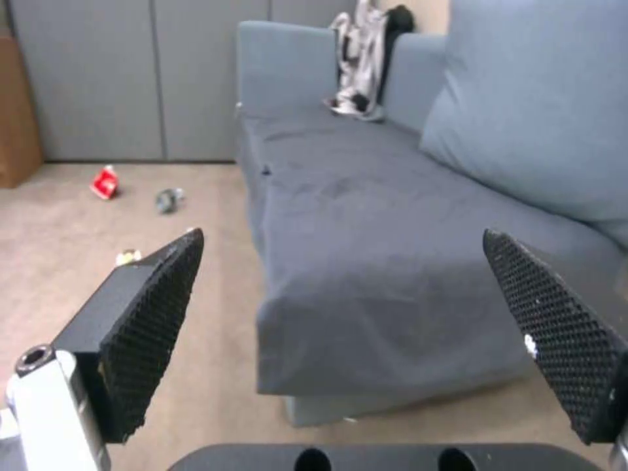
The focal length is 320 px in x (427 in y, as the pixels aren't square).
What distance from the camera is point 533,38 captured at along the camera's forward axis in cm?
76.0

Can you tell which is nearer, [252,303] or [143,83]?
[252,303]

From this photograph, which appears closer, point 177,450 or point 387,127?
point 177,450

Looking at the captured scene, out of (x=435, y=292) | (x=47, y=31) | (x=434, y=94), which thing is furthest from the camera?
(x=47, y=31)

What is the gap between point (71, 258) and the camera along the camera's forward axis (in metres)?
0.962

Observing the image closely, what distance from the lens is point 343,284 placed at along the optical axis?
0.466 metres

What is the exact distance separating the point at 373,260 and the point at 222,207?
39.72 inches

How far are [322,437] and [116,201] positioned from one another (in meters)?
1.192

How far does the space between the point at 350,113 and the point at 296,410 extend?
1083mm

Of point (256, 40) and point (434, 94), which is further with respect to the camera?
point (256, 40)

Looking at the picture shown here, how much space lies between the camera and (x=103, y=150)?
5.540 ft

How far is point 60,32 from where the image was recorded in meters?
1.461

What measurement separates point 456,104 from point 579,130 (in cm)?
30.1

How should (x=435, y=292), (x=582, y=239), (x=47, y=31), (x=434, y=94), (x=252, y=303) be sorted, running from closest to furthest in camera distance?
(x=435, y=292), (x=582, y=239), (x=252, y=303), (x=434, y=94), (x=47, y=31)

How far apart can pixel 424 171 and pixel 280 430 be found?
2.077 feet

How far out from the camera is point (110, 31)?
1510 mm

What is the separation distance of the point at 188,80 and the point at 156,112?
21.8 centimetres

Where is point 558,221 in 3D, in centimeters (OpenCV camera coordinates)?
(52.7, -2.3, 67.9)

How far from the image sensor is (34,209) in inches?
46.95

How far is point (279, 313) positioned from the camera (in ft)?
1.469

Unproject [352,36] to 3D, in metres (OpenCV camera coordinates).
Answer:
(0.191, -0.752, 1.595)

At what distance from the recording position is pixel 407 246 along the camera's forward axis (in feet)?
1.734

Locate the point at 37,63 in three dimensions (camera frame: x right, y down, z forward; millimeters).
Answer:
(-1292, -604, 1477)
